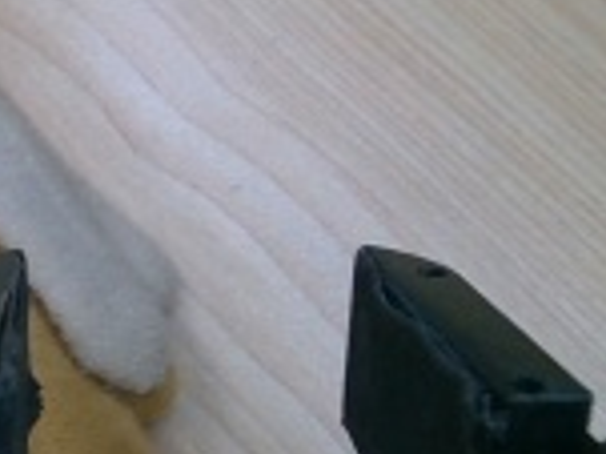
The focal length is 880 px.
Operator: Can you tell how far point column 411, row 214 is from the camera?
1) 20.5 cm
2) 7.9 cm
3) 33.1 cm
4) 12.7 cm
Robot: 1
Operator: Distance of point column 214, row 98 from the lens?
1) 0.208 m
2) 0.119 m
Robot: 1
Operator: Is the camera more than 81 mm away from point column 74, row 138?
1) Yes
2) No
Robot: 1
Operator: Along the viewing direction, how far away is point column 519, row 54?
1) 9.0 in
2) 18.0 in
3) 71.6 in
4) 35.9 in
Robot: 1
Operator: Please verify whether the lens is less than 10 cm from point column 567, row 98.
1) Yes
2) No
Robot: 2
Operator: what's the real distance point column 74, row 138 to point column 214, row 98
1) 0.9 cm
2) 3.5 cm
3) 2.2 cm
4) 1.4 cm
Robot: 2
